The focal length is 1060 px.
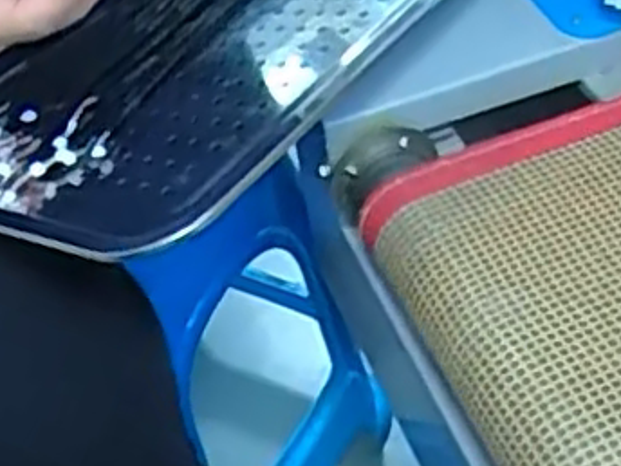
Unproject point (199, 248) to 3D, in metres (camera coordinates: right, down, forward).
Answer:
(-0.082, 0.011, 0.802)

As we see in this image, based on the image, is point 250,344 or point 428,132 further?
point 250,344

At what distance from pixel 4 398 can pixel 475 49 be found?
0.319 m

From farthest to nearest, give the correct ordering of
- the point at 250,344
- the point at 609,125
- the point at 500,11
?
the point at 250,344 → the point at 500,11 → the point at 609,125

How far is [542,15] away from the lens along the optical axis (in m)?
0.616

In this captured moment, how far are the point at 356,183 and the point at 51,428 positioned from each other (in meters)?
0.207

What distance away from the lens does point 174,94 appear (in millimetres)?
619

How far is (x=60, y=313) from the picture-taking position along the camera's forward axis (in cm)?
61.2

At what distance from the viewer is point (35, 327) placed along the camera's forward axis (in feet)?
1.971

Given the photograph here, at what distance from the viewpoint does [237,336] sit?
120.5cm

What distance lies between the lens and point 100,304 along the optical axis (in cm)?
62.7

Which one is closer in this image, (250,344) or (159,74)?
(159,74)

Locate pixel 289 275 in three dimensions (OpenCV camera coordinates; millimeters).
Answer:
(-21, 43, 1107)

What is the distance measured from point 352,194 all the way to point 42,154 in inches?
6.84

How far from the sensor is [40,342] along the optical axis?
0.597 m

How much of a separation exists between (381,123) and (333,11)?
0.336 feet

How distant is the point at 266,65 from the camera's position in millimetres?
609

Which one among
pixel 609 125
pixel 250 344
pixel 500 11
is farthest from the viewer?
pixel 250 344

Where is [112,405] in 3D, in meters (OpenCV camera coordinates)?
(-0.107, 0.093, 0.592)

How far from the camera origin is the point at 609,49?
1.975 ft

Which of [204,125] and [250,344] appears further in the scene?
[250,344]

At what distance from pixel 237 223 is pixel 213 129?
235mm

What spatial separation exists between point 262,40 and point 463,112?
0.441 ft
